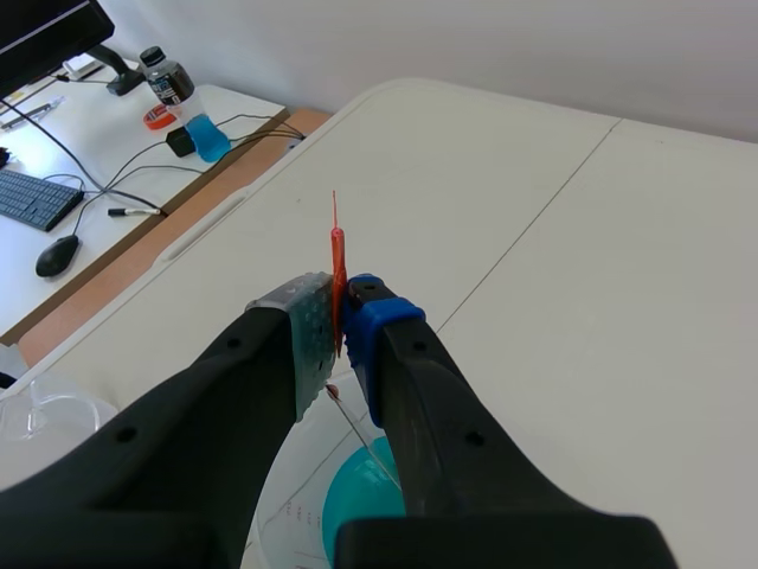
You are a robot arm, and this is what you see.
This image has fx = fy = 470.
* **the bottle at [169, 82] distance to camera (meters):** 0.82
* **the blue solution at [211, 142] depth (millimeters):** 932
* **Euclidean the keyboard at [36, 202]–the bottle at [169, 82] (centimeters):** 50
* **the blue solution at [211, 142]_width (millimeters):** 60
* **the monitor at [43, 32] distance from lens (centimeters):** 105
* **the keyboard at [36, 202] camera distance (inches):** 41
